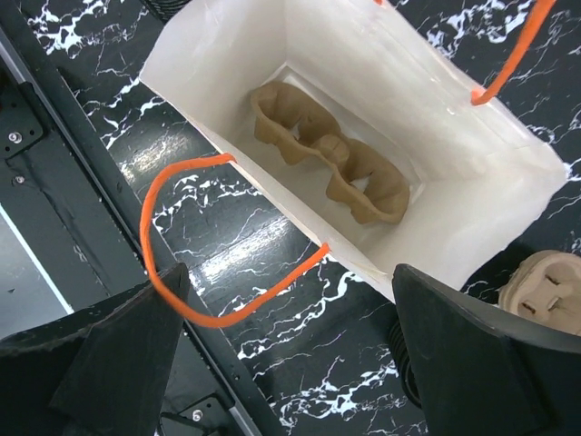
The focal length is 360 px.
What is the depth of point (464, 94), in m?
0.201
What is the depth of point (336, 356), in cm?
48.7
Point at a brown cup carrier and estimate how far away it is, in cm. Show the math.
Pixel: (283, 108)
Endpoints: (253, 93), (402, 215)
Size in pixels = sqrt((402 - 253)^2 + (215 - 93)^2) = 193 px
Physical size ≈ 21.2 cm
Depth = focal length * physical size / size in pixels = 360 * 21.2 / 193 = 39.5 cm
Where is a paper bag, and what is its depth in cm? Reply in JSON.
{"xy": [483, 177], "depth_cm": 27.3}
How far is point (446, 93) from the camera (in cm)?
21.6
